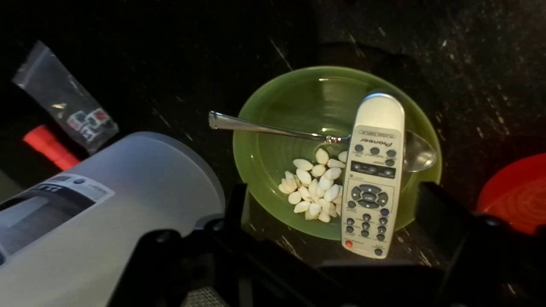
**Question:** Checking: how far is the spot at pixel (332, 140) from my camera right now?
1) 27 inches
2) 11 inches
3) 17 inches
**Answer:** 2)

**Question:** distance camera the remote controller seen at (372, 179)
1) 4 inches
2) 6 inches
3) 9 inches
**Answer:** 3)

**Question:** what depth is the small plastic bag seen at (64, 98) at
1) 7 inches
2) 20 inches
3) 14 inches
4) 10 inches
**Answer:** 3)

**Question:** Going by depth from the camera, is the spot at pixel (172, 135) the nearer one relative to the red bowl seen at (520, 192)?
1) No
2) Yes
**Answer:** 1)

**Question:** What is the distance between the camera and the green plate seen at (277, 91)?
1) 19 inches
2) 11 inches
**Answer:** 2)

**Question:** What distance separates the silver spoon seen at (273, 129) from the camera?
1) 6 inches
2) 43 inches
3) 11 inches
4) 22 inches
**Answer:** 3)

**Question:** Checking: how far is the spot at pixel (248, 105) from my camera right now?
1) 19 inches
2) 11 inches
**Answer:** 2)

